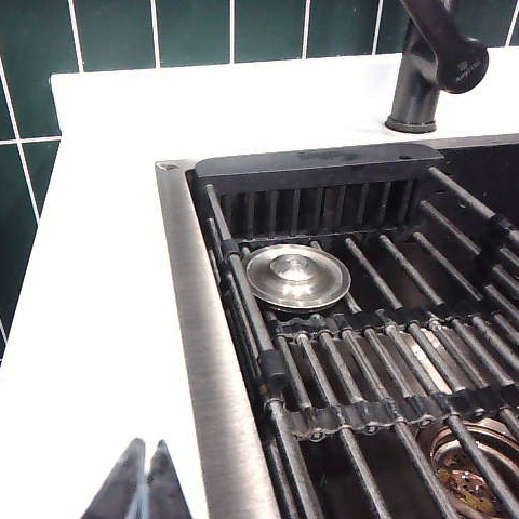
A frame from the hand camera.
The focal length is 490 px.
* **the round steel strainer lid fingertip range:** 289 mm
